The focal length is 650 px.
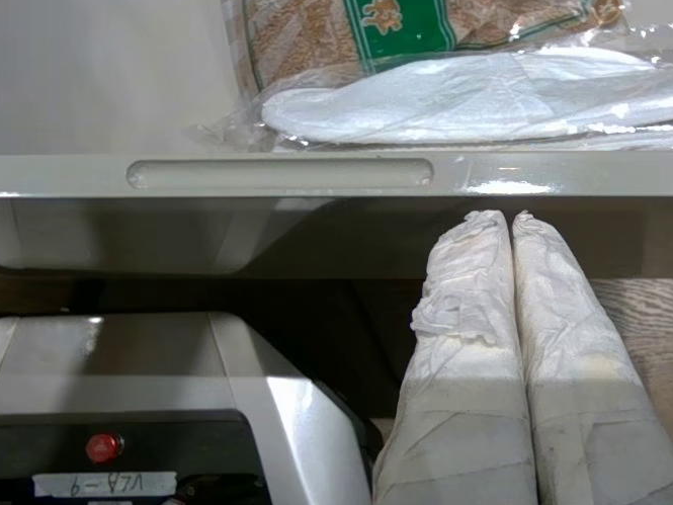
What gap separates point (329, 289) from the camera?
873 mm

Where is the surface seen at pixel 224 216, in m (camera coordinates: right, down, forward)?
(-0.048, -0.016, 0.304)

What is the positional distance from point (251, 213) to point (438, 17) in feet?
0.790

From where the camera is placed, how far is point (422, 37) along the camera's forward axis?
0.452 meters

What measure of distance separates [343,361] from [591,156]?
63.3 cm

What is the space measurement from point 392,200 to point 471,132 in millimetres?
93

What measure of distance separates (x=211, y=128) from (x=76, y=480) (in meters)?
0.354

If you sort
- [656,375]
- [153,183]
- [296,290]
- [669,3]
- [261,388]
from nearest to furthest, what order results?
[153,183] → [669,3] → [261,388] → [656,375] → [296,290]

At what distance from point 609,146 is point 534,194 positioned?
0.085 metres

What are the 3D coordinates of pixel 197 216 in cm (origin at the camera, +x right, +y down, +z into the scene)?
(-6.0, -1.6, 30.7)

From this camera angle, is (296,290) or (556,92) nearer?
(556,92)

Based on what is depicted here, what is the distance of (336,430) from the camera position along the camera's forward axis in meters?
0.604

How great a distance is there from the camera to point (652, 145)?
30.2 cm

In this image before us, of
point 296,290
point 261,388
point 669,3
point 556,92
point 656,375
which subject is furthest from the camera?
point 296,290

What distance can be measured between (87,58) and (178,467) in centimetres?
35.4

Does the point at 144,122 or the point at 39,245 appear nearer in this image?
the point at 39,245

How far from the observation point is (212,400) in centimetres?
61.9

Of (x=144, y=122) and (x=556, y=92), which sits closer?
(x=556, y=92)

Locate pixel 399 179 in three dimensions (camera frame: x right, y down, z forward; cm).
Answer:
(2.6, -2.9, 26.4)

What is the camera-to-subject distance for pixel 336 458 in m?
0.594

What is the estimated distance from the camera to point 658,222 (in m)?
0.272

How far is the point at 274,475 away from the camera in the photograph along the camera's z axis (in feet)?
1.929

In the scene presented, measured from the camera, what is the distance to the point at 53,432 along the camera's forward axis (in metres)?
0.647
